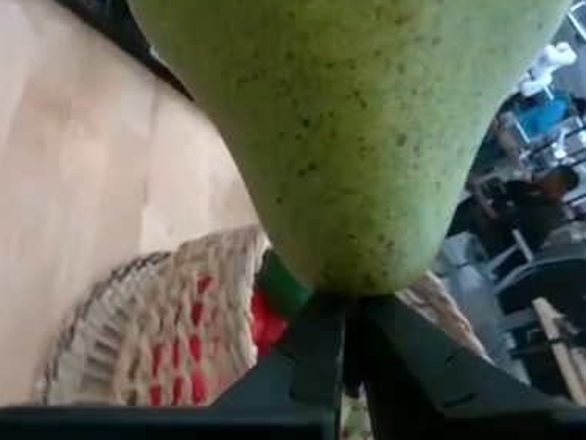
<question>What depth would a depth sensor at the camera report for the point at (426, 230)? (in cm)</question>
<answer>9.1 centimetres</answer>
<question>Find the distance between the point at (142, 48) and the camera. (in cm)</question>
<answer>60.4 centimetres</answer>
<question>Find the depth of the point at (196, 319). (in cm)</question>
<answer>29.4 centimetres</answer>
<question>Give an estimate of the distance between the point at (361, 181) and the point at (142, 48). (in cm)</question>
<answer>59.1 centimetres</answer>
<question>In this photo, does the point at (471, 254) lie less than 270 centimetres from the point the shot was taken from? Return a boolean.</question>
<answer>False</answer>
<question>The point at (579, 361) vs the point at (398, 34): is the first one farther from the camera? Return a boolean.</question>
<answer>True</answer>
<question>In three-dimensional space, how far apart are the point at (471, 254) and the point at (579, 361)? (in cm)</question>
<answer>196.6 centimetres</answer>
